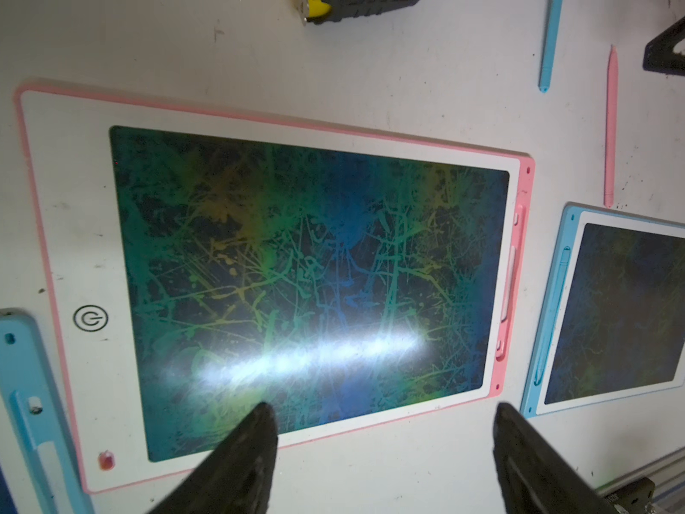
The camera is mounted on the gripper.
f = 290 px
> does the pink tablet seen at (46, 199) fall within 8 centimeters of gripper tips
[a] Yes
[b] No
b
